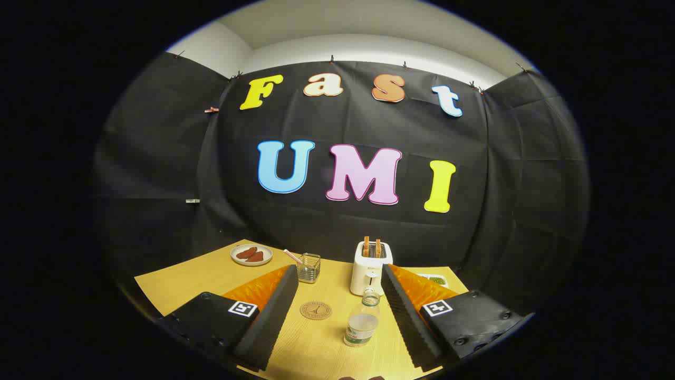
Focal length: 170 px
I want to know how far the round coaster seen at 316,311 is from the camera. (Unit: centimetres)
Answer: 39.5 centimetres
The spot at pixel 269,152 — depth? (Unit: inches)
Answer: 33.0 inches
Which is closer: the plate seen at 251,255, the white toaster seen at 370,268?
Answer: The white toaster
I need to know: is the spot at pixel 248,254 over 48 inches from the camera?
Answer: No
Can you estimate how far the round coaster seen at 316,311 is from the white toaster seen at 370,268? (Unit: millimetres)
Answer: 223 millimetres
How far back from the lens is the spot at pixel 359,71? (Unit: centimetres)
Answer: 79.0 centimetres
